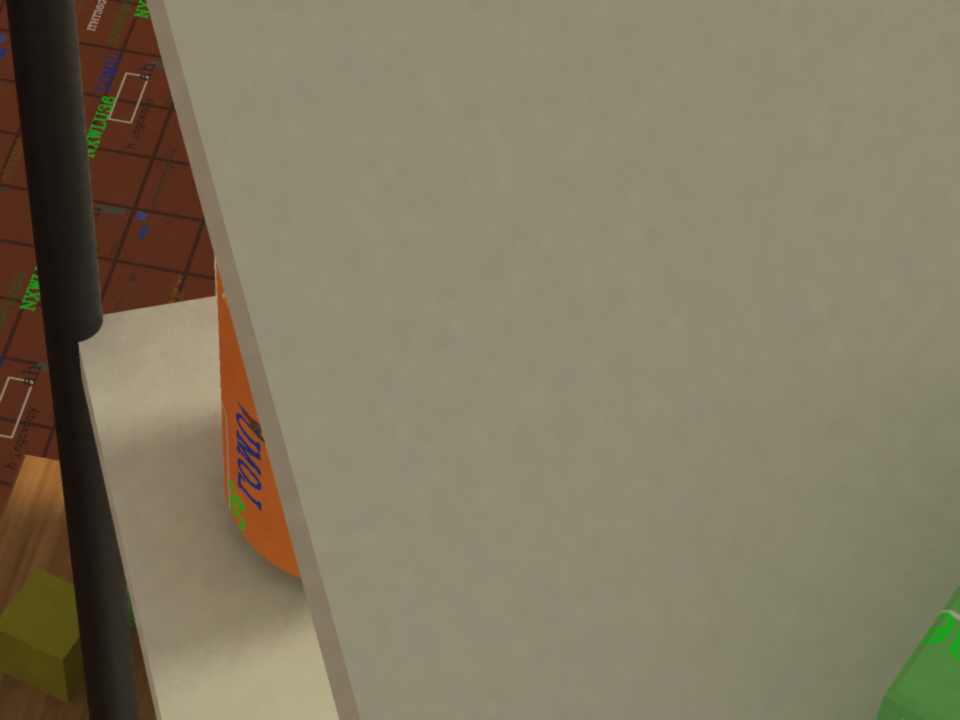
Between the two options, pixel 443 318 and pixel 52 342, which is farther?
pixel 52 342

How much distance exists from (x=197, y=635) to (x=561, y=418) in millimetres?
333

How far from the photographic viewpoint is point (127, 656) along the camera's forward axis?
0.82 metres

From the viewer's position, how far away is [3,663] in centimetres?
98.4

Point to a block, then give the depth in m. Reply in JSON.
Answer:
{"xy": [43, 637], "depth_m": 0.965}

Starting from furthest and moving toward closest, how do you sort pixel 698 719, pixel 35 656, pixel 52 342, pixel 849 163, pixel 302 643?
1. pixel 35 656
2. pixel 52 342
3. pixel 302 643
4. pixel 849 163
5. pixel 698 719

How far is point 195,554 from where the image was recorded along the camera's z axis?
0.66m

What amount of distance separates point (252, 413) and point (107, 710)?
25.5 cm

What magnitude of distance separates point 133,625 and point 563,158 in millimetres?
676

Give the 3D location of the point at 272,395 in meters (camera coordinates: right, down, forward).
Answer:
(-0.025, 0.004, 0.326)

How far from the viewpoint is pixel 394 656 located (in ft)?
1.00

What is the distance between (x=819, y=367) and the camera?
0.33 meters

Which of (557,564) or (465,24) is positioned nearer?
(557,564)

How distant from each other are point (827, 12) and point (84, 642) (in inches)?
19.27

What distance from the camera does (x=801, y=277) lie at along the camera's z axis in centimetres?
34.3

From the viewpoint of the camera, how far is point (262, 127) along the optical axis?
0.35 metres

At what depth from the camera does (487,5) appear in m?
0.37

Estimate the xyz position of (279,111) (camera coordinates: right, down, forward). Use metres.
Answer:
(-0.026, -0.033, 0.356)
